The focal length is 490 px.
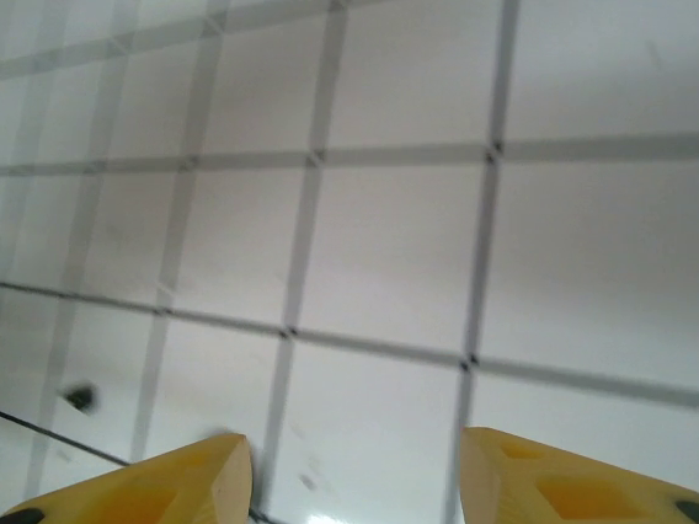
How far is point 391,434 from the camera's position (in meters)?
0.230

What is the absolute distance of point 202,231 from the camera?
0.309 metres

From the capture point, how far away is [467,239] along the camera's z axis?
0.232 meters

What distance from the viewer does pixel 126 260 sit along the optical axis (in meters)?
0.337

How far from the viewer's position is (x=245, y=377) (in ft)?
0.899

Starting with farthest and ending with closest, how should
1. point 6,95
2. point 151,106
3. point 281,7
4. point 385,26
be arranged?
point 6,95 → point 151,106 → point 281,7 → point 385,26

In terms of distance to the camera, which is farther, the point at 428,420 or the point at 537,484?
the point at 428,420

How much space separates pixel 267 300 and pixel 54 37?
13.60 inches

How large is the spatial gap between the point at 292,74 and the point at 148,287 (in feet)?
0.546

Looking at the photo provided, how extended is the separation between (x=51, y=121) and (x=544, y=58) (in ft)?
1.279

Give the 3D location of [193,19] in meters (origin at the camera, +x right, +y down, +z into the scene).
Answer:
(-0.111, -0.174, 0.350)

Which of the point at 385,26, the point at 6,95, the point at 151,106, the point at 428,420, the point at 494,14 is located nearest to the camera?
the point at 428,420

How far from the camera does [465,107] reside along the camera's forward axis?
244 millimetres

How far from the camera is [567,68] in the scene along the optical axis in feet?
0.740

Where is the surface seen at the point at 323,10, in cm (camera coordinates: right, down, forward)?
(-1.6, -15.2, 29.7)

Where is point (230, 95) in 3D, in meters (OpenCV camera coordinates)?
(-0.078, -0.109, 0.319)

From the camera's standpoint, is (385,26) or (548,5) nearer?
(548,5)

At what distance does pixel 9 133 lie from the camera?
17.24 inches

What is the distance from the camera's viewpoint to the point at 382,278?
0.812 ft

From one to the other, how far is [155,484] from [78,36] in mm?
459

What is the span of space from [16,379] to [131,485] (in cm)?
38.3

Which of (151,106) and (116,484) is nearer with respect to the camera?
(116,484)

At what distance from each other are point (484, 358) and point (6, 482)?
369 millimetres
